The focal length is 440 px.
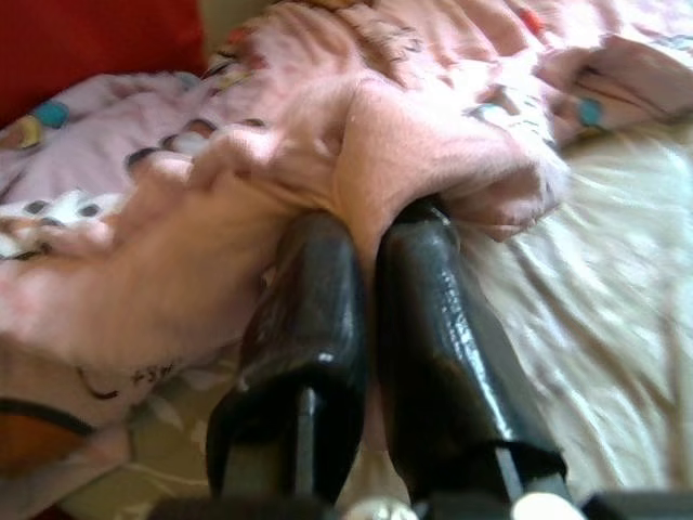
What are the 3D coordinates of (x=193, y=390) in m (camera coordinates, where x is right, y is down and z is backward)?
(-0.123, 0.111, -0.354)

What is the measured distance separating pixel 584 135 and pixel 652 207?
0.12 meters

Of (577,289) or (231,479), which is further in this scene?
(577,289)

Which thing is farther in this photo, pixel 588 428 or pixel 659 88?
pixel 659 88

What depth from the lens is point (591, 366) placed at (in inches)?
14.74

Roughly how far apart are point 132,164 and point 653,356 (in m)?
0.55

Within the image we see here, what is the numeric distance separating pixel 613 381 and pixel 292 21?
0.68 m

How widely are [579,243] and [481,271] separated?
0.12 m

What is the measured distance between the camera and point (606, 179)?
51.1 cm

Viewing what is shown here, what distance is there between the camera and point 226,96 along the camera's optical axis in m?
0.58

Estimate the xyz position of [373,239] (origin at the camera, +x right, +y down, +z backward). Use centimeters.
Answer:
(0.5, -0.3, -7.0)

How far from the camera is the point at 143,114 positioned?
1.796ft

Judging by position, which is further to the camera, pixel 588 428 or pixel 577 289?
pixel 577 289

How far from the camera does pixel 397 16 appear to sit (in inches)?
27.33

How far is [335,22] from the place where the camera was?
68.8cm

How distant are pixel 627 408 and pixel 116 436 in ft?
1.35

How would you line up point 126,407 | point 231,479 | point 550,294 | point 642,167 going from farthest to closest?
point 642,167 → point 550,294 → point 126,407 → point 231,479

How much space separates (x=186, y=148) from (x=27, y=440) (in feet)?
1.13

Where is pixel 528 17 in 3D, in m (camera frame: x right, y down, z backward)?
(0.305, -0.388, -0.694)

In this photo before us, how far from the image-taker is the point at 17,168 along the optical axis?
0.42 m

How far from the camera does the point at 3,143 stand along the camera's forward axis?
44.4 cm

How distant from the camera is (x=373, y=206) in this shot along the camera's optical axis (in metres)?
0.07

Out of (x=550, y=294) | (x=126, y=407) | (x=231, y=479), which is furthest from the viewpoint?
(x=550, y=294)
